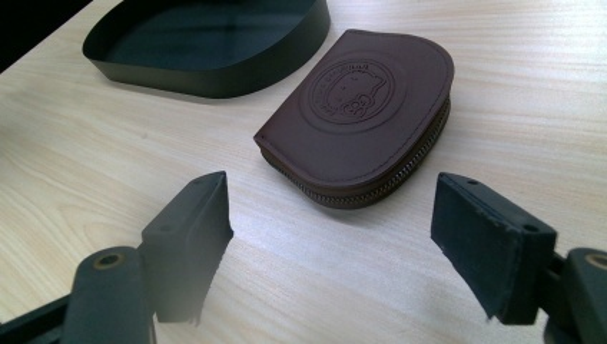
Q1. Grasp planning: width of the brown zip pouch?
A1. around 4.3 in

Q2. What's the distance to the black oval tray from the camera position?
A2. around 12.1 in

